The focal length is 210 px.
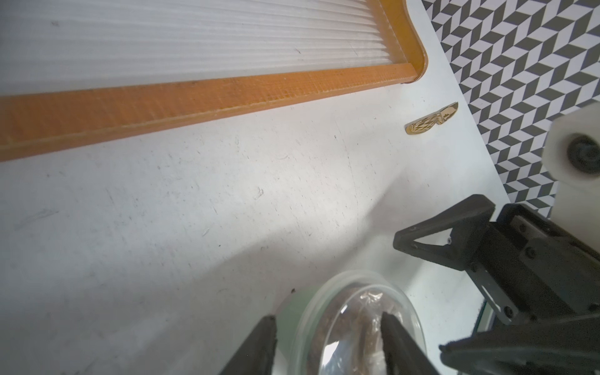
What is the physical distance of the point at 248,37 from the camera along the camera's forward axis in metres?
0.173

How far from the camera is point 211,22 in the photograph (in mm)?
160

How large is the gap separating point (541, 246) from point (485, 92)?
0.504 meters

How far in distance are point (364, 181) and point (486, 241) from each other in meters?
0.107

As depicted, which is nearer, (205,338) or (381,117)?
(205,338)

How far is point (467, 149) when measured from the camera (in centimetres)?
37.9

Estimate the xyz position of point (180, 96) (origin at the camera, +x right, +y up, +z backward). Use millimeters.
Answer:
(-61, 44, -117)

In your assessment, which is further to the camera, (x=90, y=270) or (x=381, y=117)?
(x=381, y=117)

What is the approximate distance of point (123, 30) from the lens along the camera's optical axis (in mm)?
131

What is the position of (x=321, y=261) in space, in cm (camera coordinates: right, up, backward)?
(1.8, -5.4, -15.9)

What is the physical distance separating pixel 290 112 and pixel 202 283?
0.136 m

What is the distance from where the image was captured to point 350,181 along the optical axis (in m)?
0.198

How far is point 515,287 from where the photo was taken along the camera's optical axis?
13.3 centimetres

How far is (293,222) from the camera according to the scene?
0.514ft

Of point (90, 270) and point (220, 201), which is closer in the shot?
point (90, 270)

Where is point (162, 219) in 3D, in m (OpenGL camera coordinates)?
(-0.074, -0.017, -0.119)

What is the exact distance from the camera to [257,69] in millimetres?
170

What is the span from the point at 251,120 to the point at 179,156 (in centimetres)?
5.6

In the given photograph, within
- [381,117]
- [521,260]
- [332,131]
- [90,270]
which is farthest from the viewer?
[381,117]

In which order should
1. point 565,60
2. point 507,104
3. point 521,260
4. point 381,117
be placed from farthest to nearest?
1. point 507,104
2. point 565,60
3. point 381,117
4. point 521,260

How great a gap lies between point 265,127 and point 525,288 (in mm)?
212

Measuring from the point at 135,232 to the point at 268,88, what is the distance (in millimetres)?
110

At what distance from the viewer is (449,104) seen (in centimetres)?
38.7
